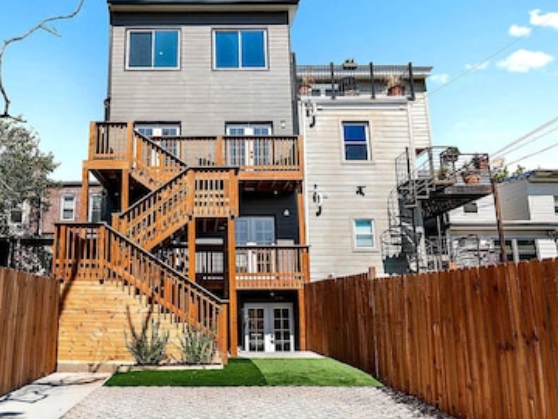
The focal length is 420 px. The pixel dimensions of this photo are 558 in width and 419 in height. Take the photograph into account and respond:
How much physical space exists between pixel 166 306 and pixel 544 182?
19.5 meters

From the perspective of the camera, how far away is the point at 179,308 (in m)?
8.45

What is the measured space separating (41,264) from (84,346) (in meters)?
14.1

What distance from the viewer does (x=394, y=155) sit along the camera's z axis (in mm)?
16138

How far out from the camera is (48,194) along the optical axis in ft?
68.8

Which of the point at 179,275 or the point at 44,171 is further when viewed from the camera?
the point at 44,171

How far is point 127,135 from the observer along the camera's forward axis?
11.7 m

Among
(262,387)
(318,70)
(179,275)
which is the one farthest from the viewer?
(318,70)

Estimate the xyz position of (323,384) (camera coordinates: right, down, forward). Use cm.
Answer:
(67, 287, 700)

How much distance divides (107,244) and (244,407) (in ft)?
15.6

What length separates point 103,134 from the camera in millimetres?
11968

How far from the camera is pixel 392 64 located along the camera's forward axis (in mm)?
23660

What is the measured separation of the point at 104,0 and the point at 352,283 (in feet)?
43.5

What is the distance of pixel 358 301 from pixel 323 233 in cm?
684

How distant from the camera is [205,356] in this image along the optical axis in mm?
8043

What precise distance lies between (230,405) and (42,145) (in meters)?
19.7

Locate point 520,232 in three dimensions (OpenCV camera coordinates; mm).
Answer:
(10087, 1047, 20153)

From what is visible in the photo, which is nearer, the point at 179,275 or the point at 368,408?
the point at 368,408

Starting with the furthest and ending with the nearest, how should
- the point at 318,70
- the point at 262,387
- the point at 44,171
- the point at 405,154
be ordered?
1. the point at 318,70
2. the point at 44,171
3. the point at 405,154
4. the point at 262,387

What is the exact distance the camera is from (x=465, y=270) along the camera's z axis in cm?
502

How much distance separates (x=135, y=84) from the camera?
48.9ft

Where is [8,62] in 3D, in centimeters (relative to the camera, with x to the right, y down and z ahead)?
(-282, -153, 408)

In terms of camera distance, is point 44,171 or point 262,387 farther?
point 44,171
